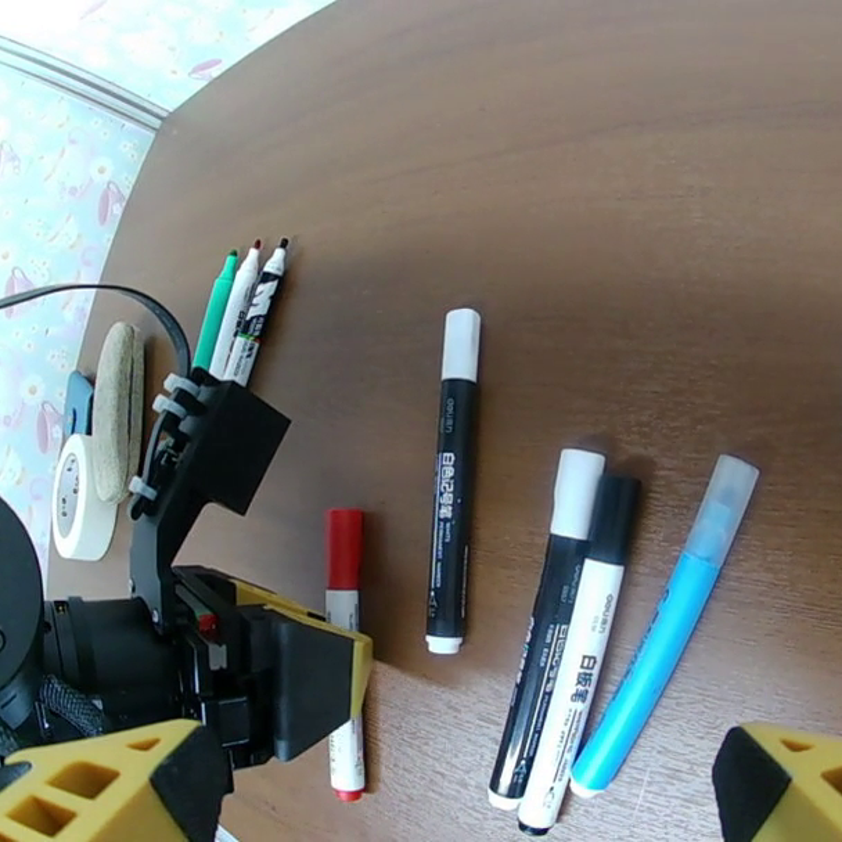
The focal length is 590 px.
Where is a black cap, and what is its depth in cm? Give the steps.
Position in the image: (619, 492)
Opposite edges: (606, 561), (621, 477)
Apparent size = √((621 - 606)² + (561 - 477)²) = 85 px
True size ≈ 3.0 cm
Distance from the camera = focal length · true size / apparent size = 590 · 3.0 / 85 = 20.8 cm
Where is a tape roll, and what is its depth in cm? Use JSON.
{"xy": [85, 518], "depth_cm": 41.1}
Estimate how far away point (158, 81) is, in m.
0.55
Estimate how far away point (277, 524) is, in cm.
31.2
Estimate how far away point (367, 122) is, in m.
0.33
